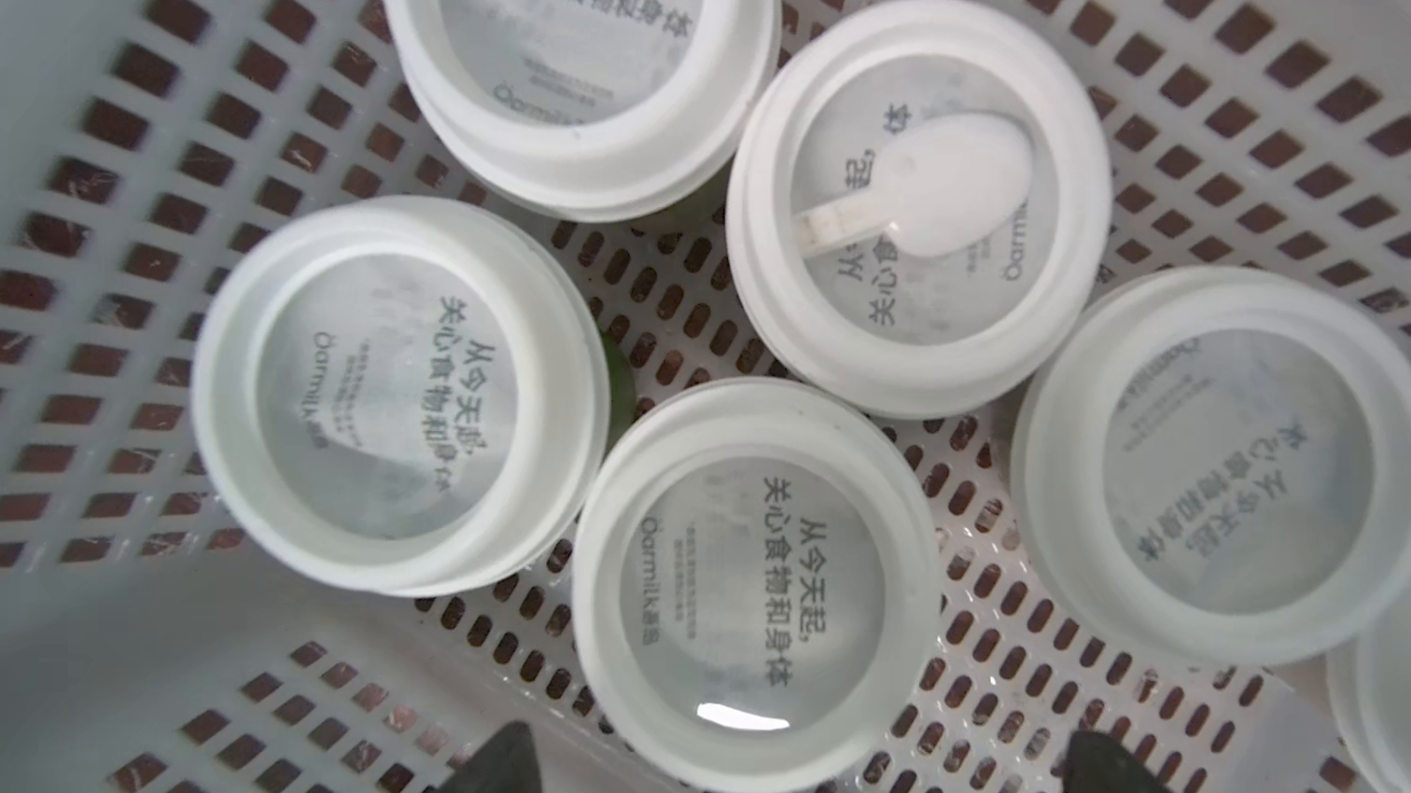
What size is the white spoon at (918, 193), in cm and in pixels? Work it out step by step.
Actual size ≈ 4.5 cm
Edges: (798, 236), (1033, 154)
Size in the image = √((1033 − 798)² + (236 − 154)²) = 249 px
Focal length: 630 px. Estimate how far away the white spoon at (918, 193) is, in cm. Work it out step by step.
Depth = focal length × actual size ÷ size in the image = 630 × 4.5 ÷ 249 = 11.4 cm
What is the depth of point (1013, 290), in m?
0.12
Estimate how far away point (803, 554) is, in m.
0.12
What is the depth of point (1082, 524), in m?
0.12
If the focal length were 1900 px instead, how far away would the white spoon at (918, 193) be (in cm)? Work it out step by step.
Depth = focal length × actual size ÷ size in the image = 1900 × 4.5 ÷ 249 = 34.3 cm
